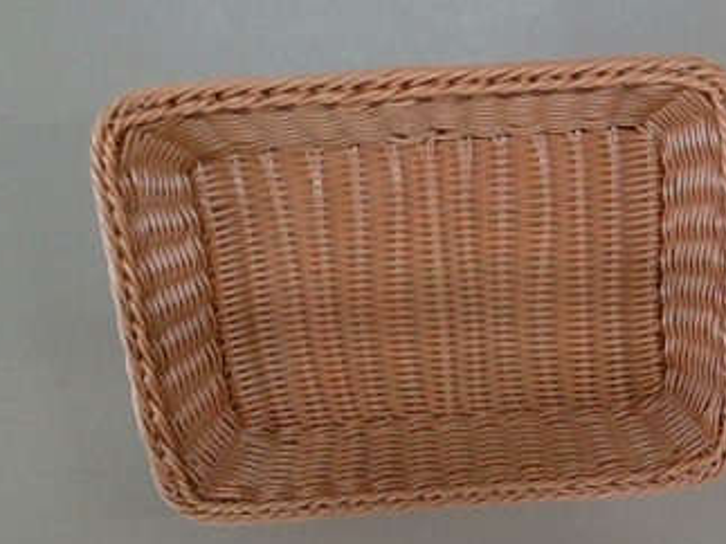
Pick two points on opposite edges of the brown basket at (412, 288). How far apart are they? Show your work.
Physical span ~ 23.8 cm
Edge pixels: (414, 68), (442, 503)
Apparent span = sqrt((442 - 414)**2 + (503 - 68)**2) = 436 px
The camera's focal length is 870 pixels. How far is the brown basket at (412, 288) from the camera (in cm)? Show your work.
Distance = focal length * physical span / apparent span = 870 * 23.8 / 436 = 47.5 cm
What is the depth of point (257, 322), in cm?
52.8
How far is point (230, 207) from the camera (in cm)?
50.9
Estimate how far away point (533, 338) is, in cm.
54.0
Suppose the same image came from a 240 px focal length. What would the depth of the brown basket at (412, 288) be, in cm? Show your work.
Distance = focal length * physical span / apparent span = 240 * 23.8 / 436 = 13.1 cm
